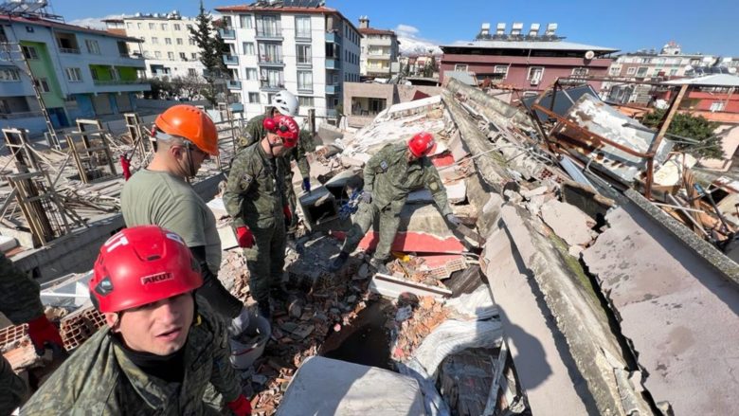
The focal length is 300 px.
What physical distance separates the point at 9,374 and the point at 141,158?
1218cm

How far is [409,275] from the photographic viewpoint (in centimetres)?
445

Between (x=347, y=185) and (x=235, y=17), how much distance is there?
27.2m

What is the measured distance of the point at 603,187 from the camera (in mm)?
3395

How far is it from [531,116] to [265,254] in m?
5.15

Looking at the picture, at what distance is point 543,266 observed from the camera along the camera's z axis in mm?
2164

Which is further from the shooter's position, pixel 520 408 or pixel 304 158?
pixel 304 158

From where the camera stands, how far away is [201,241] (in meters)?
2.08

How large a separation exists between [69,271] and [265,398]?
7.49 m

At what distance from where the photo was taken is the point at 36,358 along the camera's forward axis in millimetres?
2367

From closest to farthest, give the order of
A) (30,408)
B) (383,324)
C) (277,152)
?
(30,408)
(277,152)
(383,324)

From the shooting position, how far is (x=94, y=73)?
26047 mm

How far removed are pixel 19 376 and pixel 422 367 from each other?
3167 millimetres

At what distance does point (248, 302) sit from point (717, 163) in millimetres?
26114

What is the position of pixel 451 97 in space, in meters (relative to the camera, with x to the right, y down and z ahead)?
(2.76, -3.74, 10.16)

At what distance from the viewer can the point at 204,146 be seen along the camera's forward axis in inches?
87.0

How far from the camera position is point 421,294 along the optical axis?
12.9 feet

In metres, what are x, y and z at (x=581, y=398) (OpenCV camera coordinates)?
(1.19, 1.07, 1.69)

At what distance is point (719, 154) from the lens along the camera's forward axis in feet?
46.4

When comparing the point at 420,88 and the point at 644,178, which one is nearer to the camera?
the point at 644,178

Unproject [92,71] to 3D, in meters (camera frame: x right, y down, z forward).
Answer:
(-23.65, -11.64, 25.73)

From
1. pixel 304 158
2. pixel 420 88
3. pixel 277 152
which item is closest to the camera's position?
pixel 277 152

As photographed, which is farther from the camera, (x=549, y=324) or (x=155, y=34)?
(x=155, y=34)
